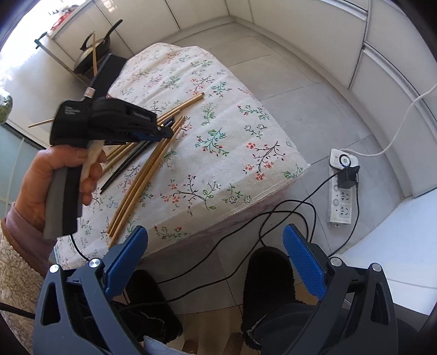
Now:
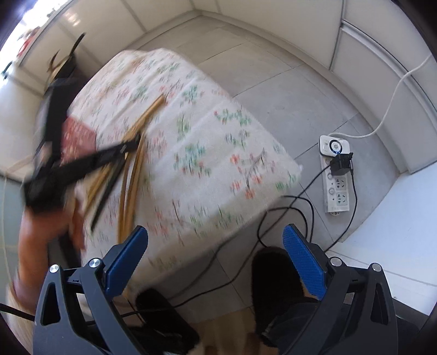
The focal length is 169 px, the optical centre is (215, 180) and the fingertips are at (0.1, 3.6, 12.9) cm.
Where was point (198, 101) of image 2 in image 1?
[225, 95]
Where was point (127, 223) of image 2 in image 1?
[140, 192]
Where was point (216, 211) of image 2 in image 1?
[228, 188]
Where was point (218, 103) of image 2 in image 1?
[243, 99]
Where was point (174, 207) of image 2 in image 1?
[189, 181]
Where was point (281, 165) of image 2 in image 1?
[290, 158]
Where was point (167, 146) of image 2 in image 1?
[191, 128]
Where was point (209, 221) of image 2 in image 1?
[220, 197]
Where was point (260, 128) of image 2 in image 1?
[277, 126]
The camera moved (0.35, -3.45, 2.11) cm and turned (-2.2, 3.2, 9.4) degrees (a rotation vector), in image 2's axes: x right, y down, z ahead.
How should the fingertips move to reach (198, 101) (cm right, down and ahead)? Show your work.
Same point in image 1: (225, 95)
Lens distortion: too large to triangulate
Estimated depth: about 23.4 cm
Right of the camera: about -2.6 cm
Down from the camera: about -12.0 cm
From the fingertips = (right, down, depth) - fingertips = (-2.6, -12.0, 23.4) - (0.1, 3.6, 12.9) = (-2.7, -15.6, 10.5) cm
Is that point where the fingertips would close? no
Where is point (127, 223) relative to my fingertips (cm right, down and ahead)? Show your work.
Same point in image 1: (140, 192)
Lens distortion: too large to triangulate
Estimated depth: about 21.4 cm
Right of the camera: about -12.7 cm
Down from the camera: about 6.2 cm
From the fingertips = (right, down, depth) - fingertips = (-12.7, 6.2, 21.4) - (0.1, 3.6, 12.9) = (-12.8, 2.6, 8.5) cm
Is that point where the fingertips would close? no
